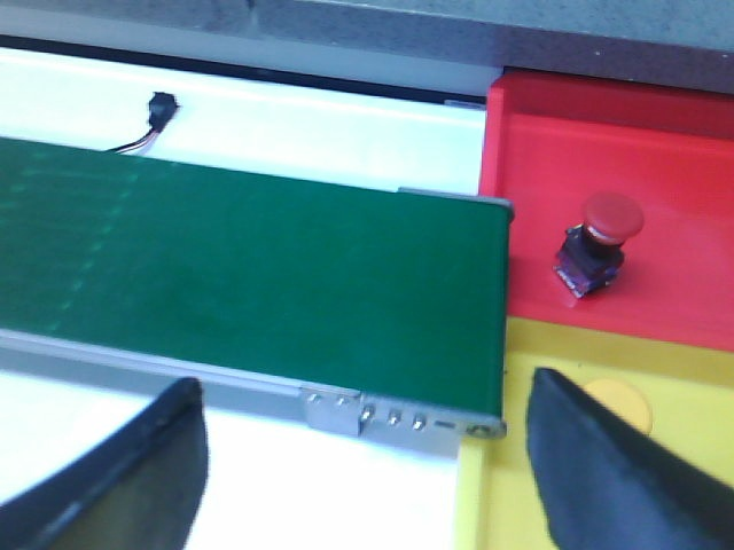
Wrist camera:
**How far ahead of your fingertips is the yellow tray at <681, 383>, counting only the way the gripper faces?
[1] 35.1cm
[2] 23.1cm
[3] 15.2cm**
2

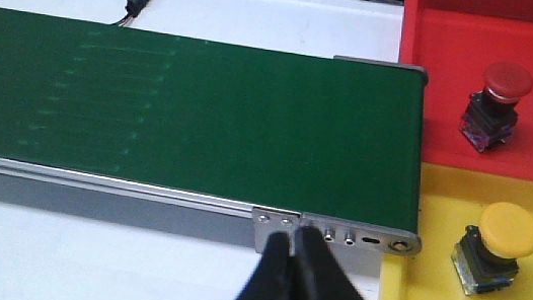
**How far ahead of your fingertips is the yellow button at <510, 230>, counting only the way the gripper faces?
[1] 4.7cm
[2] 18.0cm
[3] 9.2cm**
2

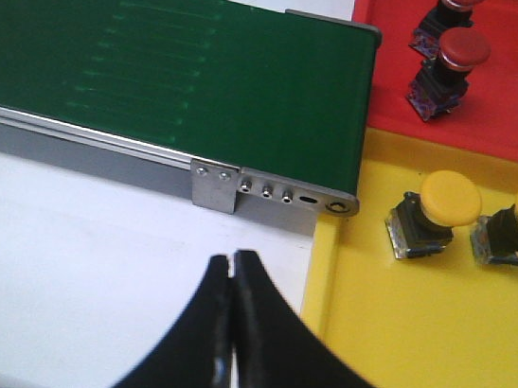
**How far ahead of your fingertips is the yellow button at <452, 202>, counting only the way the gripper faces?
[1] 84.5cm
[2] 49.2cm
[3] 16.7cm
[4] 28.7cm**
3

